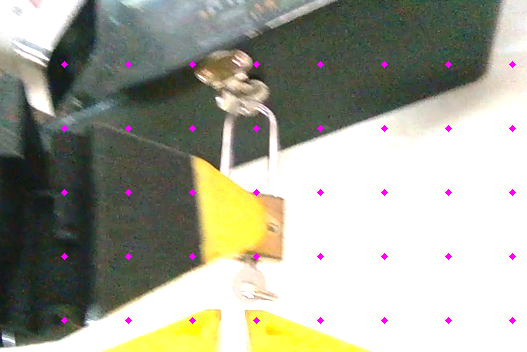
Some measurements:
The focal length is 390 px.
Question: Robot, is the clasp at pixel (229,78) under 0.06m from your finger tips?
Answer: no

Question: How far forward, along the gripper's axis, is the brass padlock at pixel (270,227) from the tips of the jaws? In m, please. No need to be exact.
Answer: 0.06m

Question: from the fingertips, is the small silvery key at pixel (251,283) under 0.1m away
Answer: yes

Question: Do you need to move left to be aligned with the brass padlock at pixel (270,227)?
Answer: no

